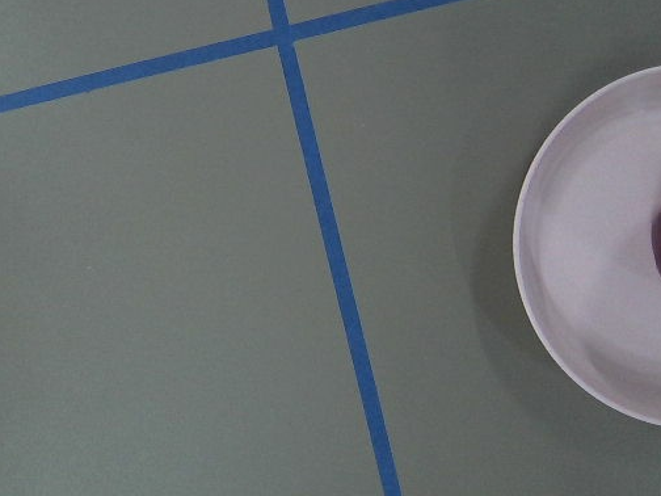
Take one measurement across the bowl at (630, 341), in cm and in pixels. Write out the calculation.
Actual span: about 17.7 cm
Edges: (611, 83), (611, 406)
Span in the image = 406 - 83 = 323 px
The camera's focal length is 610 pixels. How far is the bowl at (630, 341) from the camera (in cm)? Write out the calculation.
Distance from the camera = focal length * actual span / span in the image = 610 * 17.7 / 323 = 33.4 cm
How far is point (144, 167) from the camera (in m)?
0.369
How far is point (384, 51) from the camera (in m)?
0.366
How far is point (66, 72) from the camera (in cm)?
37.1
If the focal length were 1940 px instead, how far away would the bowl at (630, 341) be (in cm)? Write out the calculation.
Distance from the camera = focal length * actual span / span in the image = 1940 * 17.7 / 323 = 106.3 cm
